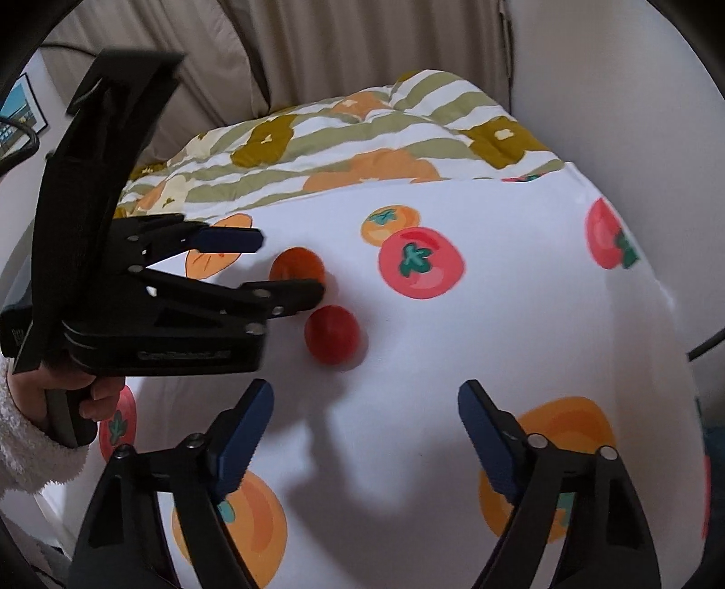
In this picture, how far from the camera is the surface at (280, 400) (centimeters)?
15.5
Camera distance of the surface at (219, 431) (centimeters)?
7.2
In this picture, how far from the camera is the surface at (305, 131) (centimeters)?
63.4
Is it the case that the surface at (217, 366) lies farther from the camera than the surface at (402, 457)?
no
